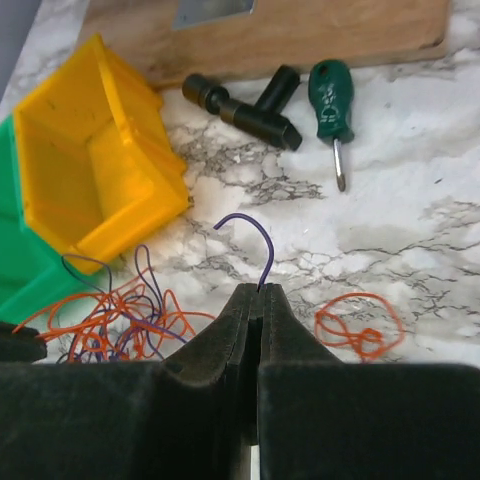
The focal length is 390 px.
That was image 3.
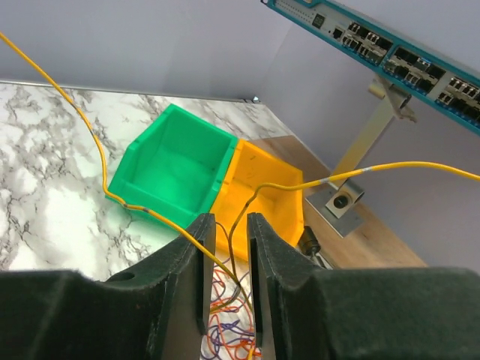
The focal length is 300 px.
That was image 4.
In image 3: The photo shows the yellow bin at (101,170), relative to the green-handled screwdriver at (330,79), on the left.
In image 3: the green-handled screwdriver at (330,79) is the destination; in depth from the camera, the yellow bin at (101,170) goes closer
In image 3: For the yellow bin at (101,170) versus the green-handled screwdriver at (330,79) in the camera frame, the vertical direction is down.
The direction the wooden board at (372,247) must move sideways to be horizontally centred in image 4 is left.
